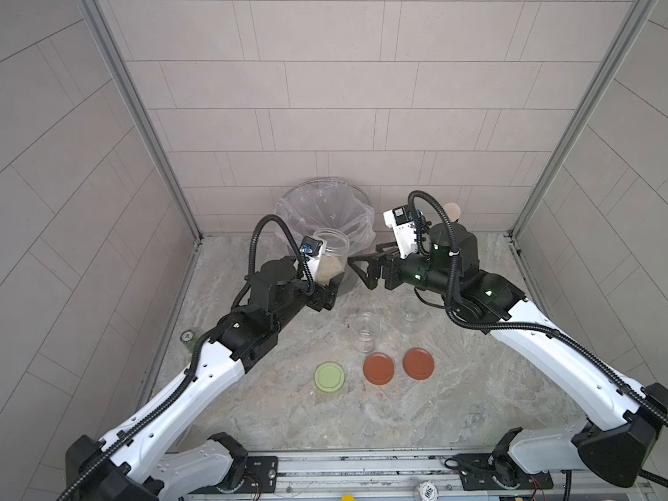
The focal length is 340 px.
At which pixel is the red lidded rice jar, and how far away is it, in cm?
(366, 329), 97.8 cm
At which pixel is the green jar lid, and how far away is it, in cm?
(328, 377), 87.8 cm
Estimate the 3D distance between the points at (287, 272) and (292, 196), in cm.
47.8
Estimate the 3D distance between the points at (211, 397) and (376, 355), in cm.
52.0
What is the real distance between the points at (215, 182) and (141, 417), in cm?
82.9
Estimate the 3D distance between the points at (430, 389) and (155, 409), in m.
0.66
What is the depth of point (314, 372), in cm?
88.5
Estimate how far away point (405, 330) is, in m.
0.98
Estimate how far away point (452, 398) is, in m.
0.86
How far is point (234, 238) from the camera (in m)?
1.21
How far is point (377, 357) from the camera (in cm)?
91.1
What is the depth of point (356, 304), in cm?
103.7
